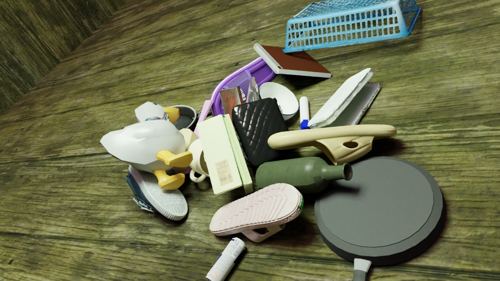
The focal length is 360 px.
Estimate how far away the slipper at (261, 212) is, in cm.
72.2
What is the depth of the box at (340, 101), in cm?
86.6
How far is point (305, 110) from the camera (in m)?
0.91
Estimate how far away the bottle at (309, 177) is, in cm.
71.3
